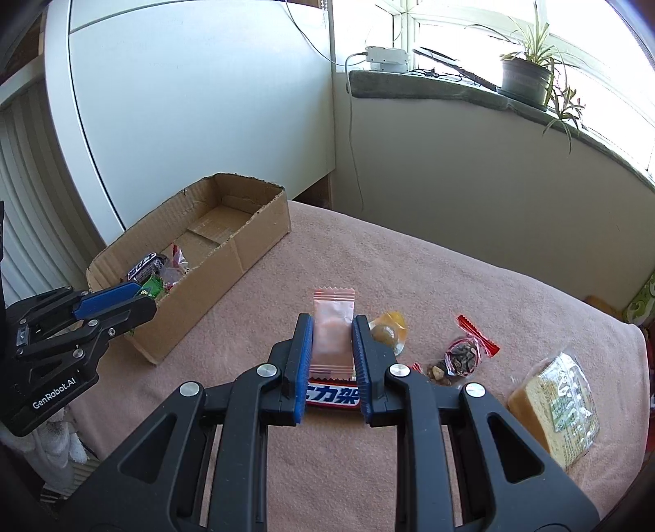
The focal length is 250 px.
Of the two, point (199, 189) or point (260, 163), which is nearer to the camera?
point (199, 189)

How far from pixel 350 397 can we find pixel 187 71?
1.574 feet

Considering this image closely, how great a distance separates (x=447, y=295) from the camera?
0.818 ft

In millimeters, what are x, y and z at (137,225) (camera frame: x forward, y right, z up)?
(277, -269, 47)

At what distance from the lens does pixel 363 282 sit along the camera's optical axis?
0.27m

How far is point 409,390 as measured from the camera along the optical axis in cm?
6.8

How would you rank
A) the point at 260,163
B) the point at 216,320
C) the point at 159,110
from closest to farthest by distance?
the point at 216,320 < the point at 159,110 < the point at 260,163

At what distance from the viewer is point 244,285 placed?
10.80 inches

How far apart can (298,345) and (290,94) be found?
1.889 feet

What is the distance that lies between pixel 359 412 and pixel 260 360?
0.10 m

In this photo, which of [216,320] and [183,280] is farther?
[216,320]

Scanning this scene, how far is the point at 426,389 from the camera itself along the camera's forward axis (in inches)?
2.63

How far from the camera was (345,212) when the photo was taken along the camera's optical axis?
84.4 cm

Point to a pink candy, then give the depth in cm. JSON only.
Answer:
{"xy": [333, 327], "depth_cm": 11.8}

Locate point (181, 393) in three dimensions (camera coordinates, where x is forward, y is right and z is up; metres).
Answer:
(0.060, -0.046, -0.042)

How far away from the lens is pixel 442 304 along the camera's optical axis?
242 mm

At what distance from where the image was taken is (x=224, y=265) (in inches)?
9.61

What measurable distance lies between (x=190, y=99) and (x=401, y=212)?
61.0 centimetres
